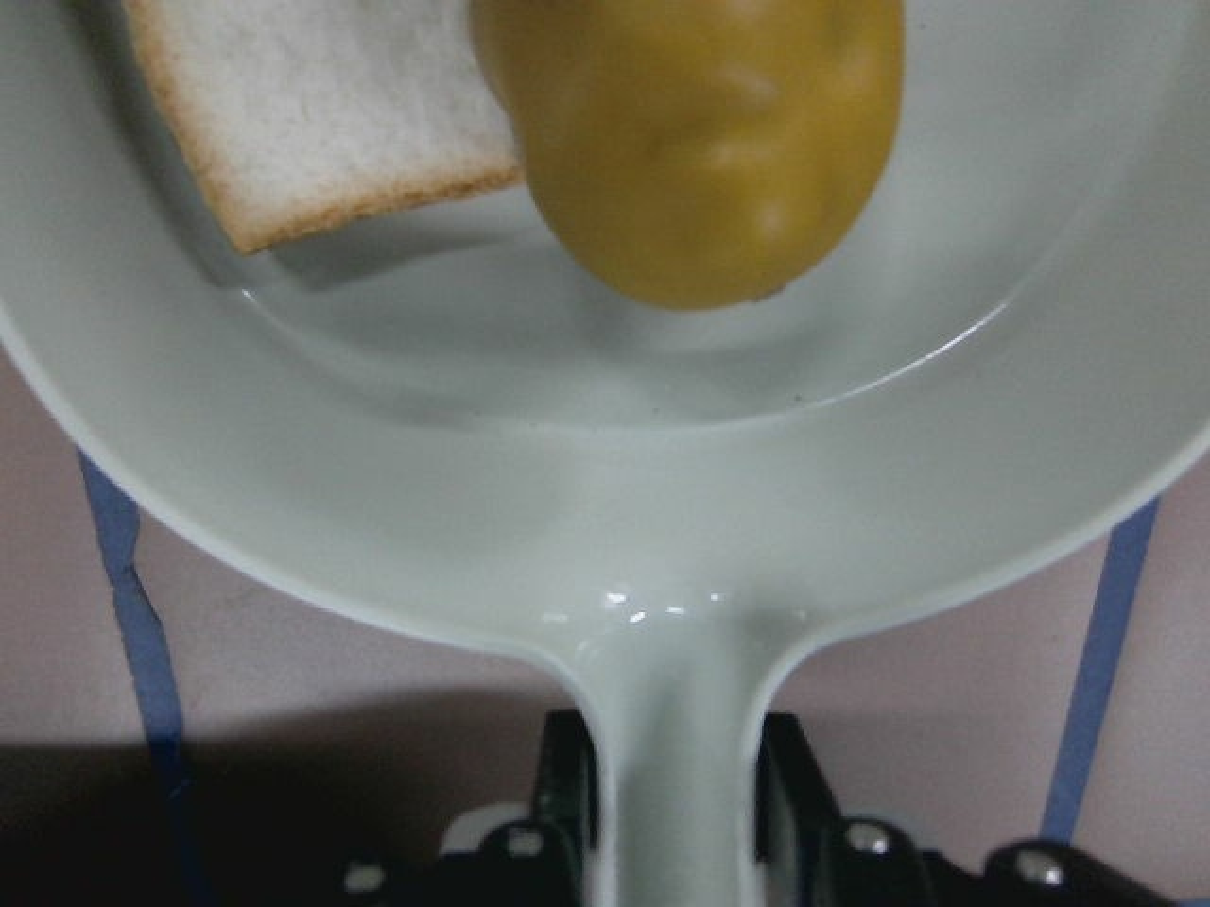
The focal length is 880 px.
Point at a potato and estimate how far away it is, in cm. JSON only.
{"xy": [689, 142], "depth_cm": 12.0}
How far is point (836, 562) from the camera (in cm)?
15.6
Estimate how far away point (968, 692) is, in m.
0.230
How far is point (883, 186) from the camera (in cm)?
17.9
